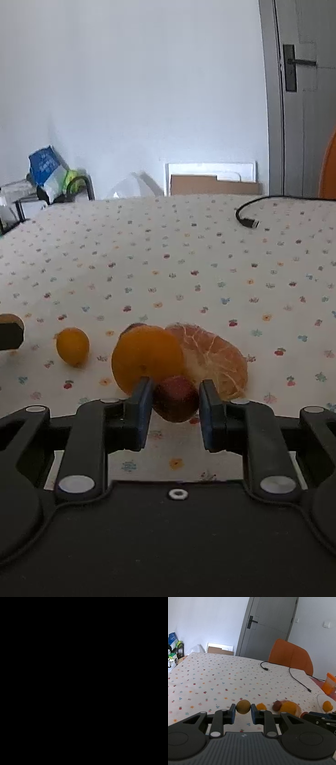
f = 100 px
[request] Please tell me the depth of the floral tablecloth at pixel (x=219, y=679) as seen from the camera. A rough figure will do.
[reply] 277 millimeters.
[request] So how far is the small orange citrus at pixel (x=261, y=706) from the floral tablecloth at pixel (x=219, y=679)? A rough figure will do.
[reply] They're about 151 millimeters apart.
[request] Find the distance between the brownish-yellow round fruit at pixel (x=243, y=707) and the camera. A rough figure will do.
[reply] Estimated at 146 millimeters.
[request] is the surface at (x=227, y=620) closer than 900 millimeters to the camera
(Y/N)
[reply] N
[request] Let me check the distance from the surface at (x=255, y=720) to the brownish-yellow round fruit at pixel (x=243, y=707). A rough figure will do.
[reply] I'd say 50 millimeters.
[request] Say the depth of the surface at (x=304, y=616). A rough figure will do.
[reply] It's 1187 millimeters away.
